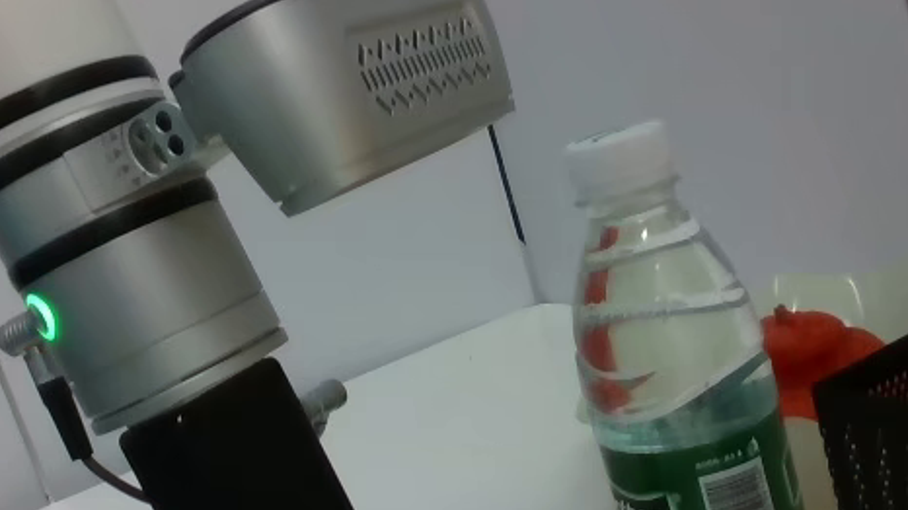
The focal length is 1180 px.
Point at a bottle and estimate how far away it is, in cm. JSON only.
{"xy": [677, 378], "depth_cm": 36.0}
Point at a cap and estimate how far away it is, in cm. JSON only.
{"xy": [628, 160], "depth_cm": 35.5}
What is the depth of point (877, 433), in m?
0.29
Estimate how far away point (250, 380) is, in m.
0.28
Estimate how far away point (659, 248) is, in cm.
36.0
